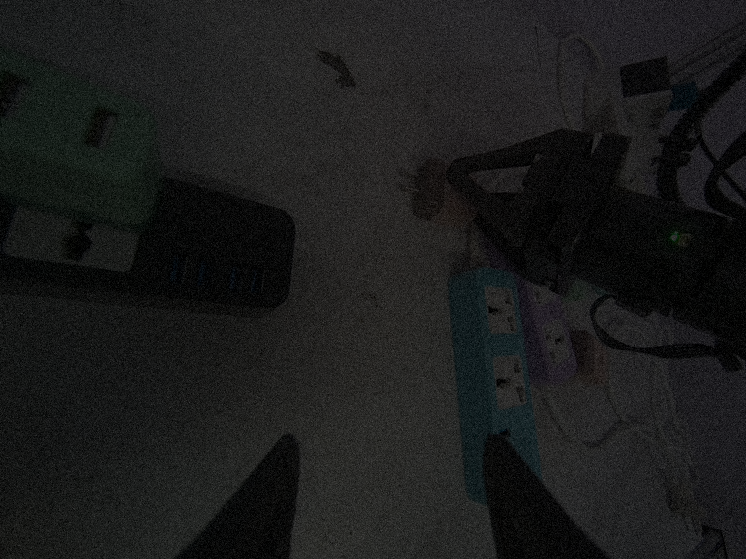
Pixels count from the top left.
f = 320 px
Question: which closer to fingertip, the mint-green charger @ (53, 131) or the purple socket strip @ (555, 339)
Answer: It would be the mint-green charger.

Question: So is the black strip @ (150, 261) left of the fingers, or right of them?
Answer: That's left.

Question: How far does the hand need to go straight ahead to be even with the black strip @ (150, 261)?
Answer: Around 5.5 cm forward.

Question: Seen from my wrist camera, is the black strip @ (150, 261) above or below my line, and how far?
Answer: Shift 3.6 cm up to line up.

